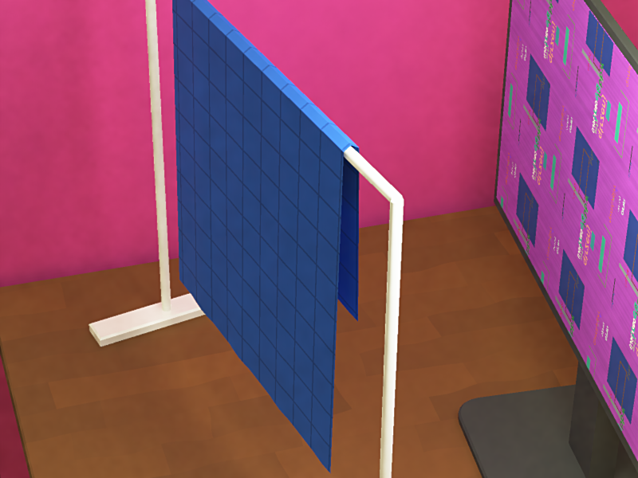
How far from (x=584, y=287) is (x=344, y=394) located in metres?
0.307

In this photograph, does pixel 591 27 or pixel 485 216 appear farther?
pixel 485 216

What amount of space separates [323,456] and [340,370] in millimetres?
269

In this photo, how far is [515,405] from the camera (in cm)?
169.8

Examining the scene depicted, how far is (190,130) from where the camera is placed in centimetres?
158.2

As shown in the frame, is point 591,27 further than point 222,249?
No

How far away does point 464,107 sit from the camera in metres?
1.931

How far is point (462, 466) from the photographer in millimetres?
1641

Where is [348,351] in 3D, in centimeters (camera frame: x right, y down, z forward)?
(3.0, 11.4, 177.9)

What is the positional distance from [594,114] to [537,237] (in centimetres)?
22.1

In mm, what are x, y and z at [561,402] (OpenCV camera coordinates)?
(235, 159, 1702)

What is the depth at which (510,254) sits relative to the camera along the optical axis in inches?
75.60

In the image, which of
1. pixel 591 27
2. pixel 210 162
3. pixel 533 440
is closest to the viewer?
pixel 591 27

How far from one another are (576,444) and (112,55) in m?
0.601

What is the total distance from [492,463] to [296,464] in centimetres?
18.3

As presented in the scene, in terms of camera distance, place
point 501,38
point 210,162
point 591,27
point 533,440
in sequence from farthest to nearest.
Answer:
1. point 501,38
2. point 533,440
3. point 210,162
4. point 591,27

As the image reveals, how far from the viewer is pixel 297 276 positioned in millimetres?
1445

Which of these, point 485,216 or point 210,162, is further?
point 485,216

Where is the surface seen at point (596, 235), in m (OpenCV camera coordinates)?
(0.234, -0.003, 1.478)

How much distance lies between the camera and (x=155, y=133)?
1688 mm

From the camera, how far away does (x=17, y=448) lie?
201.9 cm

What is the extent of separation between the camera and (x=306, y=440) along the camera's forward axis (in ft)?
4.982

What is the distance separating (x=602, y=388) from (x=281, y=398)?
27.9 centimetres
